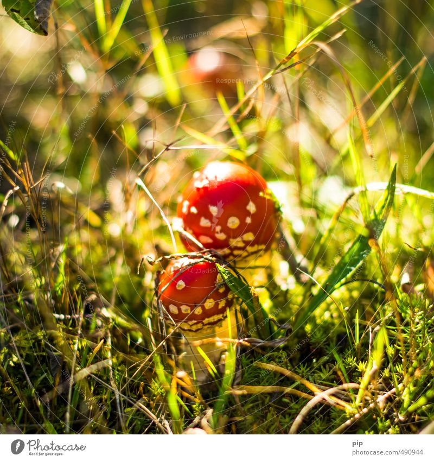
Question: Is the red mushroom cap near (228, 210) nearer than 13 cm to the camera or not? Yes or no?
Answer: No

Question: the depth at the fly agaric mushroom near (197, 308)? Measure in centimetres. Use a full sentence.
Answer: The scene depth at the fly agaric mushroom near (197, 308) is 30.9 cm.

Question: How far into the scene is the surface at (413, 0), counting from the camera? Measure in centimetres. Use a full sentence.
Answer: The surface at (413, 0) appears at a camera distance of 43.2 cm.

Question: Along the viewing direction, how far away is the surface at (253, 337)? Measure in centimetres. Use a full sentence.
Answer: The surface at (253, 337) appears at a camera distance of 32.3 cm.

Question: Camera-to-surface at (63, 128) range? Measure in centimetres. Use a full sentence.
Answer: In camera coordinates, the surface at (63, 128) has a depth of 43.3 cm.

